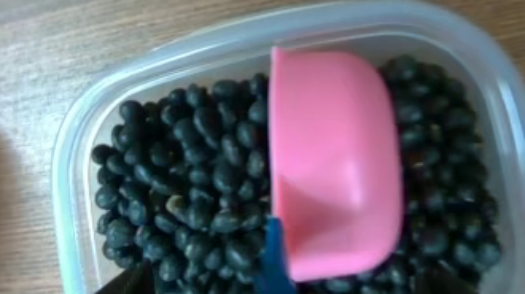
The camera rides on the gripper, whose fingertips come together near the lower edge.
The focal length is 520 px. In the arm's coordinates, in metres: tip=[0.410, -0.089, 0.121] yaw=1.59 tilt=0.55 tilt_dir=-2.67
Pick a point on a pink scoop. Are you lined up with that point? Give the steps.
Pink scoop: pixel (336, 169)
Going straight down, the gripper lands at: (335, 244)
Gap right in the picture ≈ 0.001 m
Gap up in the picture ≈ 0.020 m
Picture right, in the arm's axes = (cos(yaw), sin(yaw)) = (cos(1.59), sin(1.59)) = (-0.019, 1.000)
Picture up, in the arm's axes = (-sin(yaw), cos(yaw)) = (-1.000, -0.019)
Move = gap right × picture right + gap up × picture up = 0.001 × (-0.019, 1.000) + 0.020 × (-1.000, -0.019) = (-0.020, 0.001) m
New position = tip + move = (0.410, -0.089) + (-0.020, 0.001) = (0.390, -0.088) m
Distance to move = √((-0.020)² + 0.001²) = 0.02002 m
Lined up (within 0.02 m)? 0.02002 ≥ 0.02, so no
